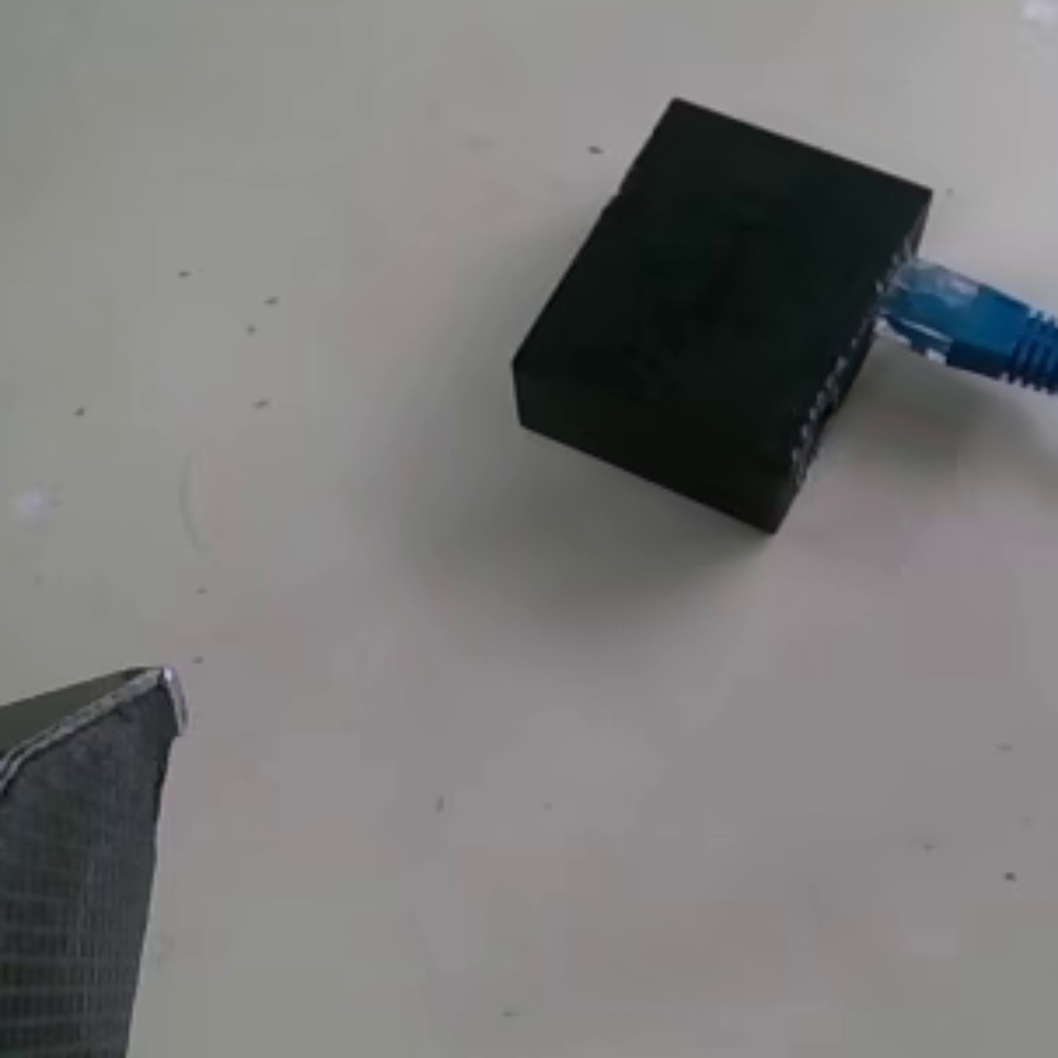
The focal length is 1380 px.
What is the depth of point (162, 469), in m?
0.21
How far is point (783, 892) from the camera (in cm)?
18.2
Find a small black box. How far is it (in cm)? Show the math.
Pixel: (693, 350)
Endpoints: (635, 474), (791, 142)
Apparent span = √((791 − 635)² + (474 − 142)²) = 367 px
True span ≈ 5.6 cm
Distance from the camera = focal length × true span ÷ apparent span = 1380 × 5.6 ÷ 367 = 21.1 cm
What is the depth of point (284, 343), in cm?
21.9
